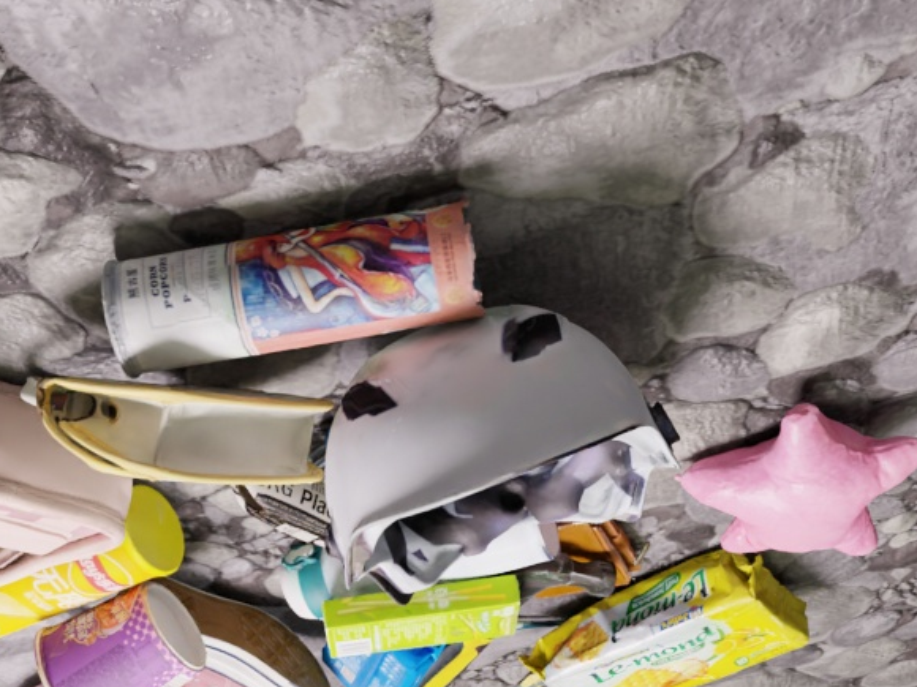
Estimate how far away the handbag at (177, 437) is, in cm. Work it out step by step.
Edges: (20, 394), (327, 417)
Real span across the view: about 19.7 cm
Span in pixels = sqrt((327 - 20)^2 + (417 - 394)^2) = 308 px
Focal length: about 1450 px
Depth = focal length * real span / span in pixels = 1450 * 19.7 / 308 = 92.7 cm
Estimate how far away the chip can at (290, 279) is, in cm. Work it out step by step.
Edges: (105, 322), (476, 257)
Real span across the view: about 22.1 cm
Span in pixels = sqrt((476 - 105)^2 + (322 - 257)^2) = 377 px
Depth = focal length * real span / span in pixels = 1450 * 22.1 / 377 = 85.0 cm
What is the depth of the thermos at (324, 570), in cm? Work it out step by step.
Edges: (281, 590), (540, 526)
Real span across the view: about 21.5 cm
Span in pixels = sqrt((540 - 281)^2 + (590 - 526)^2) = 267 px
Depth = focal length * real span / span in pixels = 1450 * 21.5 / 267 = 116.8 cm
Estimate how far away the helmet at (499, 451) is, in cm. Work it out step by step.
Edges: (322, 451), (672, 451)
Real span across the view: about 22.3 cm
Span in pixels = 672 - 322 = 350 px
Depth = focal length * real span / span in pixels = 1450 * 22.3 / 350 = 92.4 cm
